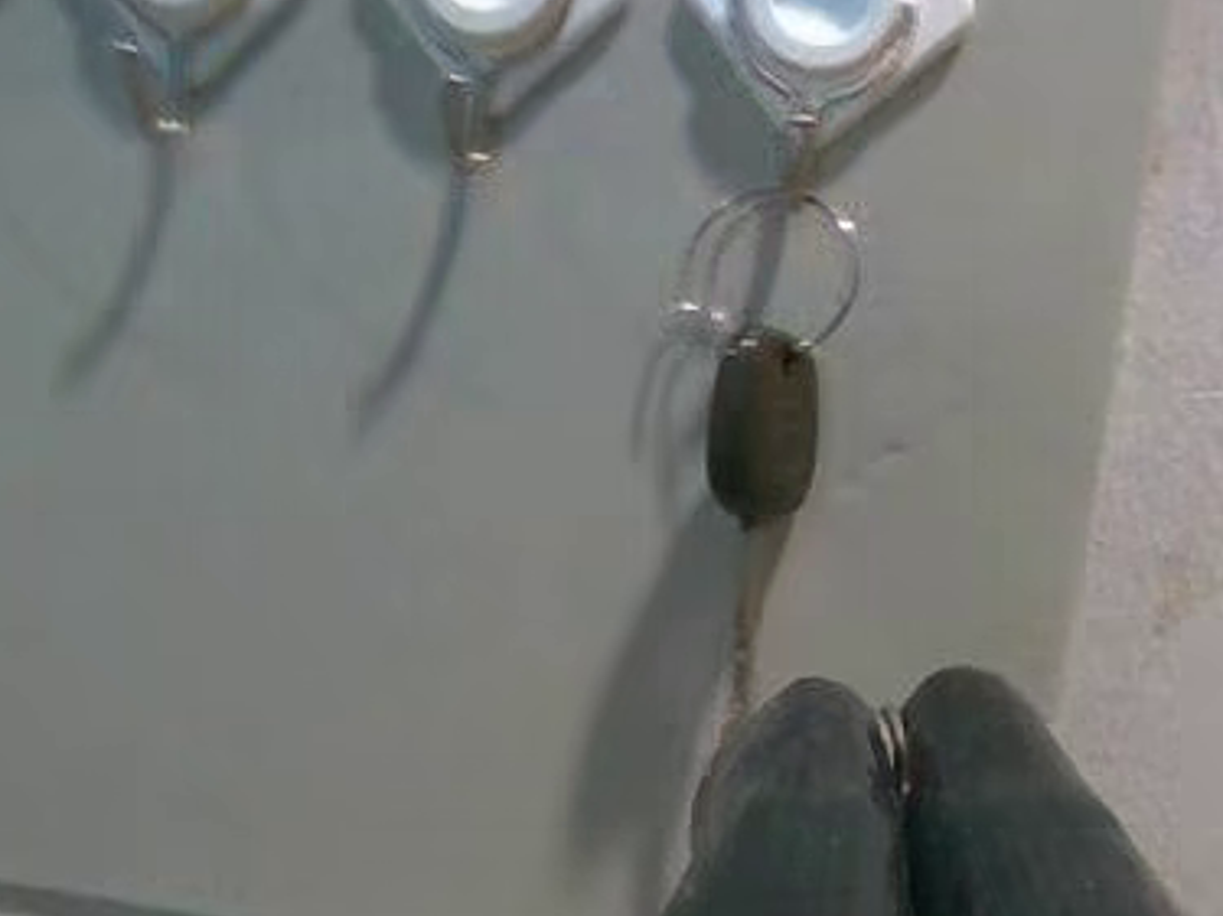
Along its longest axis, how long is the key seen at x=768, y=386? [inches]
1.3 inches
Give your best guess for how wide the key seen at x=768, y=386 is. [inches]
0.7 inches
